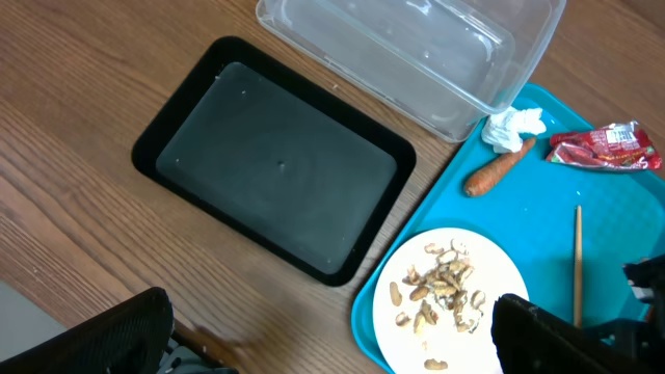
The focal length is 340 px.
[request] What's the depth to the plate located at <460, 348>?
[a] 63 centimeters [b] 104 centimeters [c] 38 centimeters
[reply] c
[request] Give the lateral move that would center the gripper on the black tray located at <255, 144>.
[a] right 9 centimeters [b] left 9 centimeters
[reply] b
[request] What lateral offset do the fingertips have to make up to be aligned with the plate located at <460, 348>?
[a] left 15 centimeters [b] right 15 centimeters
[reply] b
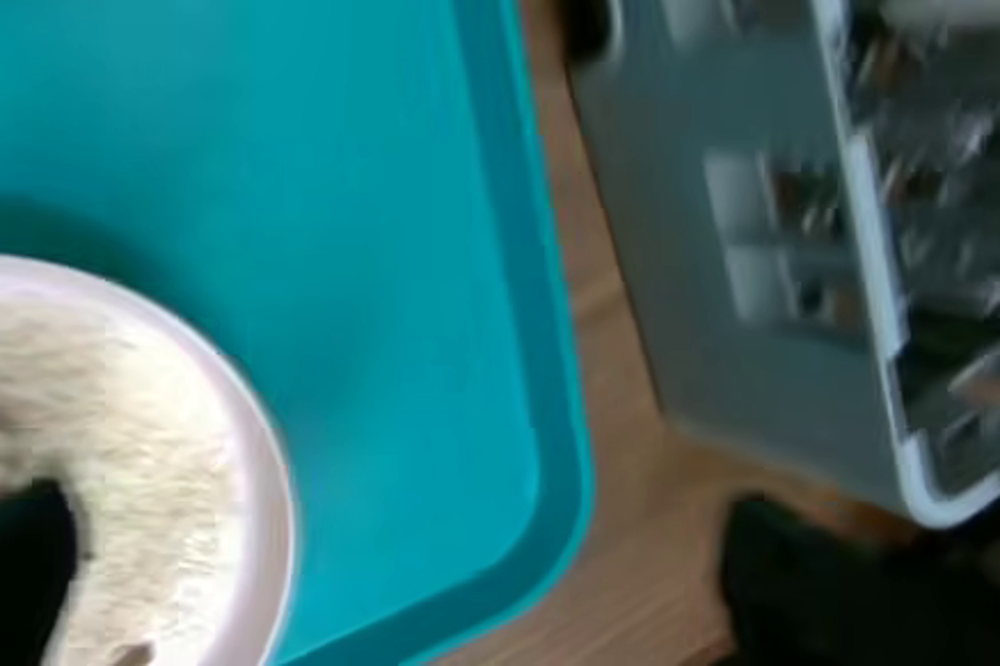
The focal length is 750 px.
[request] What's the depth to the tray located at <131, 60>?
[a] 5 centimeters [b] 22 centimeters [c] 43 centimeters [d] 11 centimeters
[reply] b
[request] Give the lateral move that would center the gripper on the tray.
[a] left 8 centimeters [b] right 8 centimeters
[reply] a
